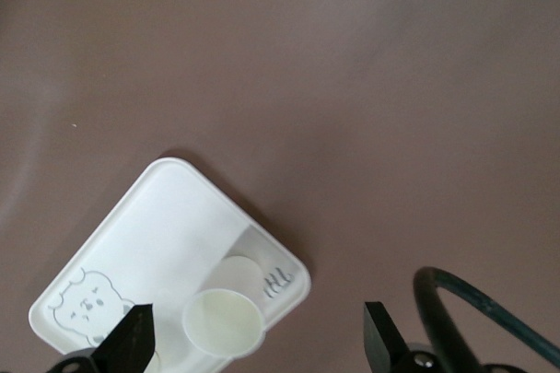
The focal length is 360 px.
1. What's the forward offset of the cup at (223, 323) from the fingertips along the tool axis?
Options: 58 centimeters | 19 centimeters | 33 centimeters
19 centimeters
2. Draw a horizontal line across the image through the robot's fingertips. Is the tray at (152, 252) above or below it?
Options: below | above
above
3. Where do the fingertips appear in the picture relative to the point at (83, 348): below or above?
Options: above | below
above
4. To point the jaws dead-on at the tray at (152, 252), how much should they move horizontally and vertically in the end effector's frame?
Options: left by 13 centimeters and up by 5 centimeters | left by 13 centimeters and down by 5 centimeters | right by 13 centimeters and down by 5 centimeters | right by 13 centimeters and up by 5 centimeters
left by 13 centimeters and down by 5 centimeters
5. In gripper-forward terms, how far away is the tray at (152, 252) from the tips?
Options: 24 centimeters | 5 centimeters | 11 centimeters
24 centimeters
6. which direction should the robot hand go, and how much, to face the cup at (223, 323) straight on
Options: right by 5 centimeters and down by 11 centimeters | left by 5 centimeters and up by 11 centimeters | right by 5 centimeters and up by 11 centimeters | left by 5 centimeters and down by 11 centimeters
left by 5 centimeters and down by 11 centimeters
